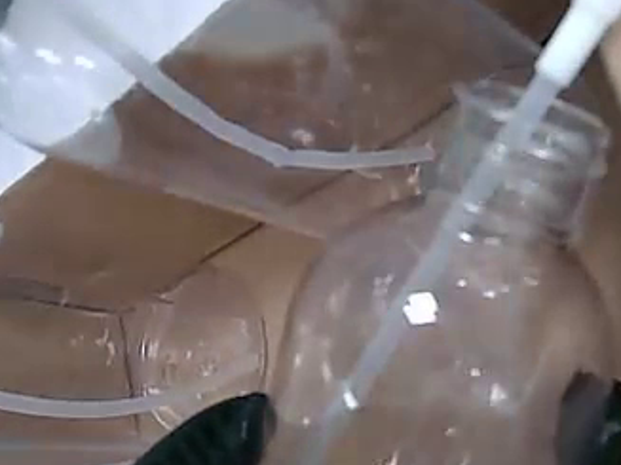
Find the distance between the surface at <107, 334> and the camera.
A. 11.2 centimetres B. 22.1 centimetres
B

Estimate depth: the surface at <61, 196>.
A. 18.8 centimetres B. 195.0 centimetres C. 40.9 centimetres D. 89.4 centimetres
A

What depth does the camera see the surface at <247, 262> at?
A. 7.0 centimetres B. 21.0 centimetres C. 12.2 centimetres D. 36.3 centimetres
B

